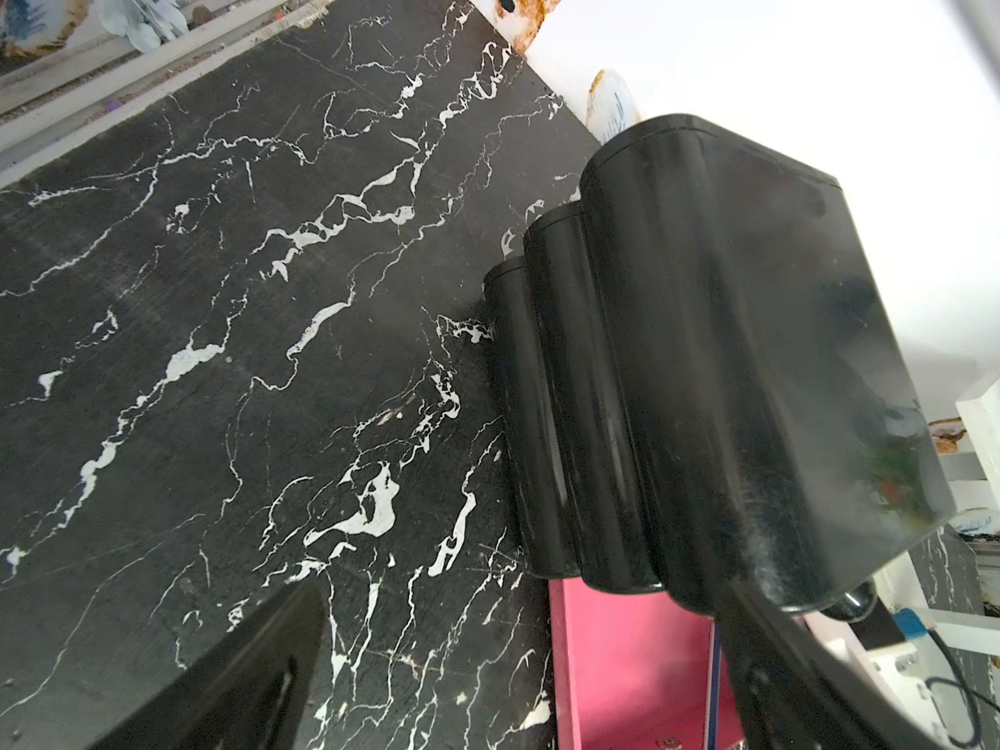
What's the approach-axis offset to the pink tray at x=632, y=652 from the fingertips?
123 mm
What's the left-right and up-down distance between where the gripper is pointing and the pink tray?
Right: 80 mm, down: 223 mm
